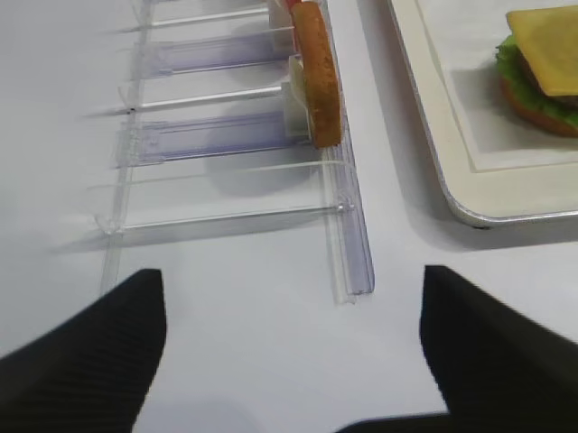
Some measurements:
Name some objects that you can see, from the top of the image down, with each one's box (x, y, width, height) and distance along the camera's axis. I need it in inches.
1. white paper sheet: [417, 0, 161, 171], 15.3 in
2. beige tray: [389, 0, 189, 227], 12.0 in
3. brown bread slice: [291, 2, 51, 146], 10.4 in
4. yellow cheese slice: [507, 5, 71, 92], 12.4 in
5. green lettuce: [496, 35, 82, 93], 13.1 in

